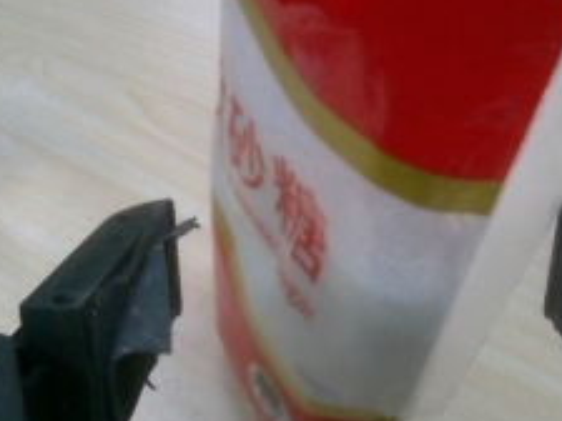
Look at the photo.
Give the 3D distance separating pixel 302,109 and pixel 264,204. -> about 1.3 inches
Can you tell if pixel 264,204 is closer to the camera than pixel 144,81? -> yes
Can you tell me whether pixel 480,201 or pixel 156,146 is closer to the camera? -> pixel 480,201
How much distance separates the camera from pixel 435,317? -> about 4.0 inches
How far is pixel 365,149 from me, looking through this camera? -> about 3.5 inches
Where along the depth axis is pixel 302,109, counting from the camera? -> about 3.9 inches
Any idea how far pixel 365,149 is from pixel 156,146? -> about 9.5 inches
